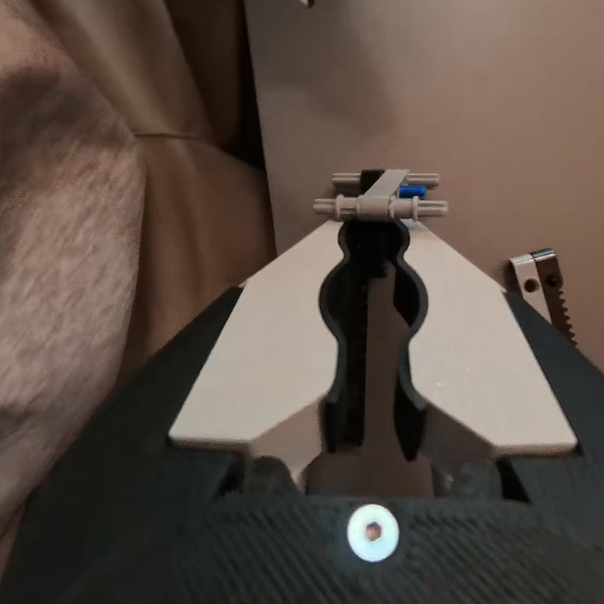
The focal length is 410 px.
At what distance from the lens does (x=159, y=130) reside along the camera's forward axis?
202 mm

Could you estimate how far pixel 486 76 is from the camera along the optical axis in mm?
144

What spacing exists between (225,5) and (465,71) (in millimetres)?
130

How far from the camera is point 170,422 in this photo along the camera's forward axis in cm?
7.5

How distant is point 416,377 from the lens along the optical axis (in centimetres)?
7.4

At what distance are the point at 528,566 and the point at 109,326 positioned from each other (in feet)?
0.542

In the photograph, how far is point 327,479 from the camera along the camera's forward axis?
175mm

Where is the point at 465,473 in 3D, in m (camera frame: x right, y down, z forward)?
(0.024, 0.024, 0.059)

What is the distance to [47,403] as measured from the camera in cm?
17.6

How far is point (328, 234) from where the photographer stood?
0.113m

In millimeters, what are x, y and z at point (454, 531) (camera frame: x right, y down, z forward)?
(19, 27, 52)

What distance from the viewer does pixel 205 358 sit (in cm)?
8.4

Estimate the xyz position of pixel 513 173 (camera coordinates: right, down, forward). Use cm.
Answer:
(8.4, -5.1, 14.5)

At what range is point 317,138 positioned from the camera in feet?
0.530
